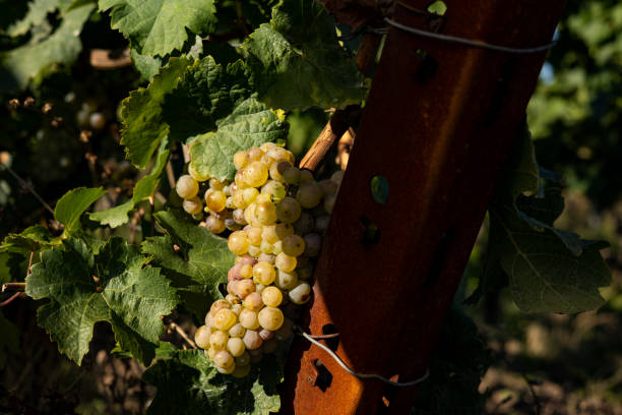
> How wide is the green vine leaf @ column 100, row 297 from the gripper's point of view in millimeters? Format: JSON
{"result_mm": 91}
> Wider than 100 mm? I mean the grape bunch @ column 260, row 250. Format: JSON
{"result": false}
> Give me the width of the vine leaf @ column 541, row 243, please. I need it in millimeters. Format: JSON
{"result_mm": 99}
